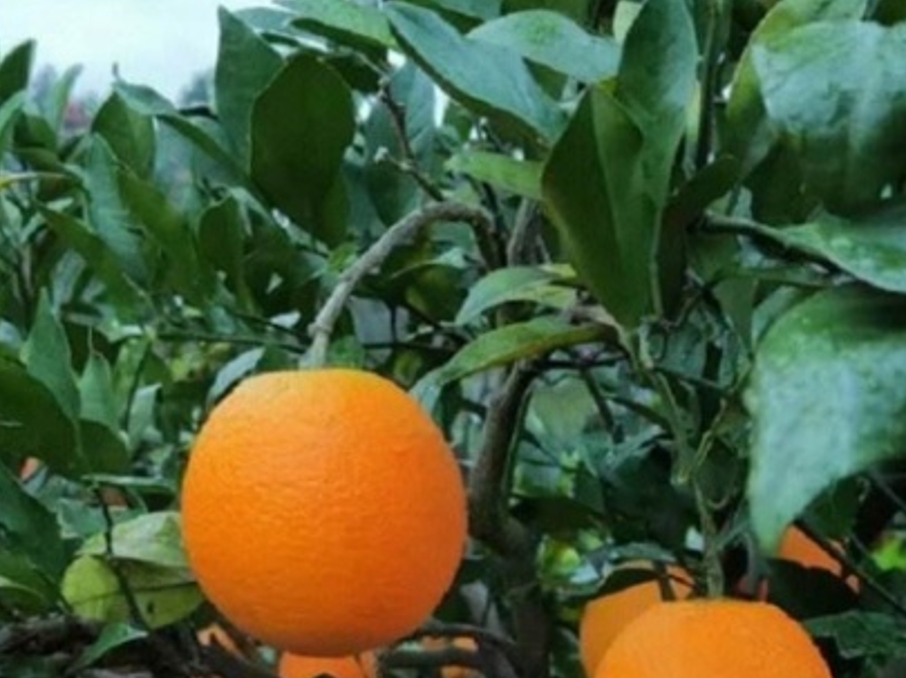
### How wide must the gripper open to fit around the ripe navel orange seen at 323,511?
approx. 3.3 inches

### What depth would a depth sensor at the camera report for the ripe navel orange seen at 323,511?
approx. 26.5 inches

